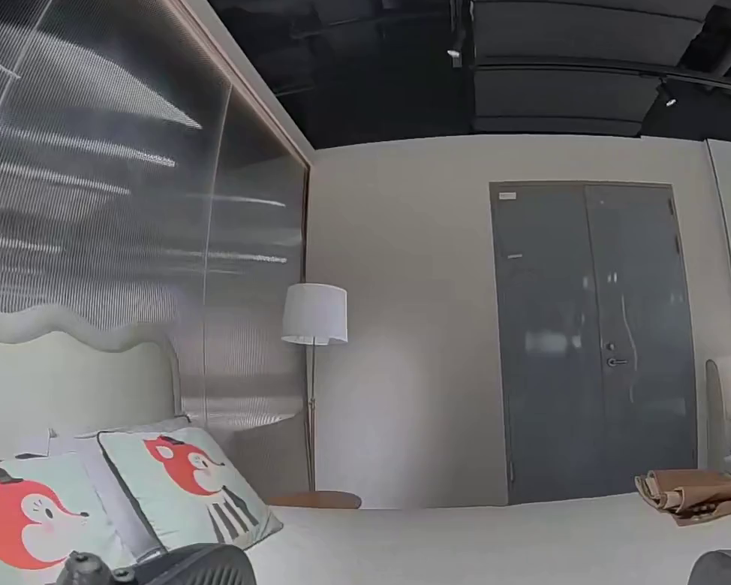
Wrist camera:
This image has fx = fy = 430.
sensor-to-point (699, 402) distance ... 2.32 m.
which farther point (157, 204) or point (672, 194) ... Point (672, 194).
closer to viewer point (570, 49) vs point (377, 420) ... Point (570, 49).
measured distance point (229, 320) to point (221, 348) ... 0.17 m.
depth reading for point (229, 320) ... 2.18 m.
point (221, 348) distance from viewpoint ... 2.07 m.
